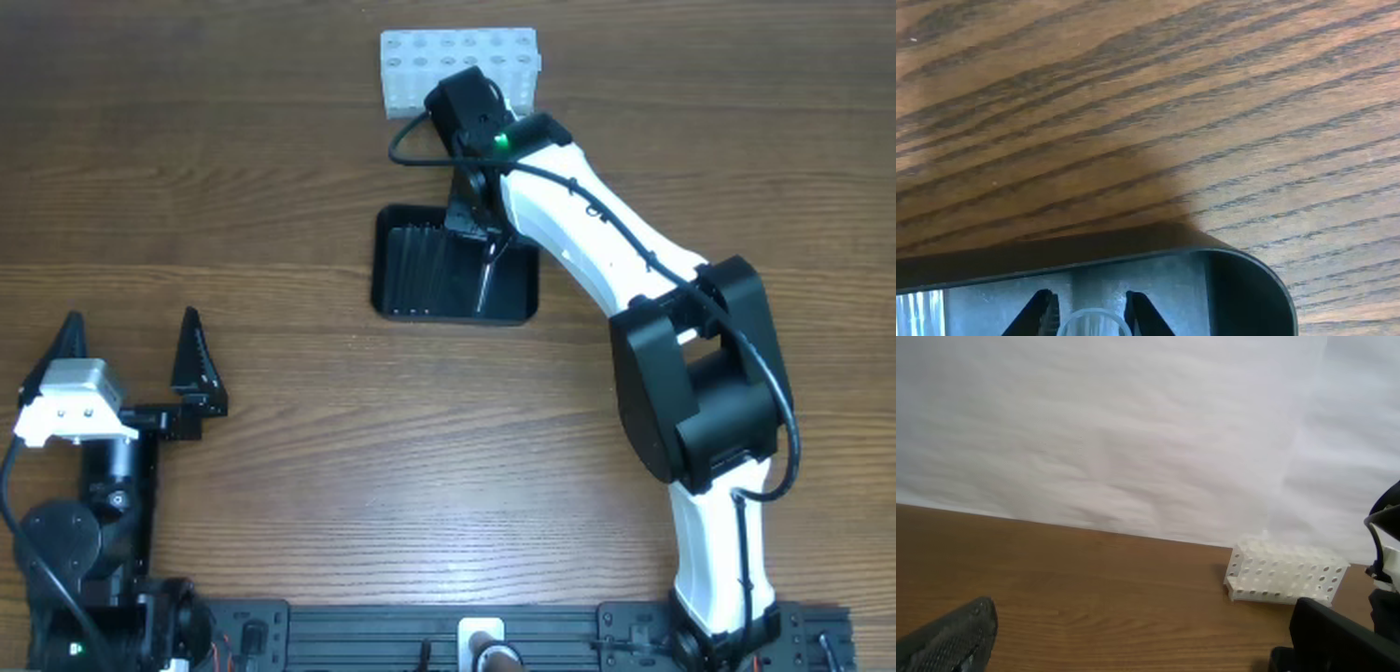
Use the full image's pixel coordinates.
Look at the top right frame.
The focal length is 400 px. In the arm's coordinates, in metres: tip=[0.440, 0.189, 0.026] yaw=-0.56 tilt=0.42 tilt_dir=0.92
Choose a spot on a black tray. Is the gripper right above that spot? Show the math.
Black tray: at (1253, 325)
Going straight down, the gripper lands at: (1097, 258)
Gap right in the picture: about 0.044 m
Gap up in the picture: about -0.012 m
Picture right, in the arm's axes = (cos(yaw), sin(yaw)) = (cos(-0.56), sin(-0.56)) = (0.847, -0.531)
Picture up, in the arm's axes = (-sin(yaw), cos(yaw)) = (0.531, 0.847)
Move = gap right * picture right + gap up * picture up = 0.044 * (0.847, -0.531) + (-0.012) * (0.531, 0.847) = (0.031, -0.034) m
Target = tip + move = (0.440, 0.189) + (0.031, -0.034) = (0.471, 0.155) m
Length of the move = sqrt(0.031^2 + (-0.034)^2) = 0.046 m
Lined up (within 0.02 m)? 0.046 >= 0.02, so no
